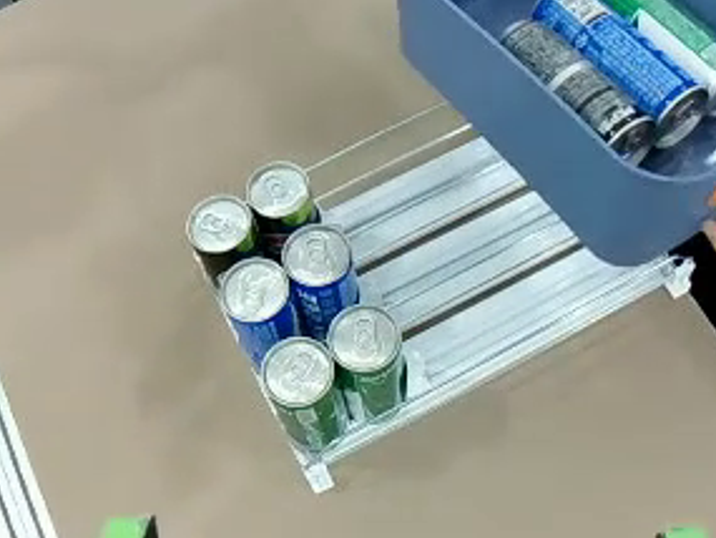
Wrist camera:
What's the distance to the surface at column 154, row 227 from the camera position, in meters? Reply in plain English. From where the picture was taken, the surface at column 154, row 227 is about 0.859 meters away.
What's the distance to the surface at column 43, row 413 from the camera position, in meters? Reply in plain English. From where the picture was taken, the surface at column 43, row 413 is about 0.782 meters away.
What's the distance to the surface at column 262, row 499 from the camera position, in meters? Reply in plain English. From where the picture was taken, the surface at column 262, row 499 is about 0.734 meters away.
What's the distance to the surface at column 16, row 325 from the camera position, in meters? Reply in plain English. From where the picture was taken, the surface at column 16, row 325 is about 0.823 meters away.
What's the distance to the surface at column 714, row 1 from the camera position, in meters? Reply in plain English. From where the picture was taken, the surface at column 714, row 1 is about 0.598 meters away.
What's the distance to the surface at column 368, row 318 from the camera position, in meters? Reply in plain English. From where the picture was taken, the surface at column 368, row 318 is about 0.645 meters away.
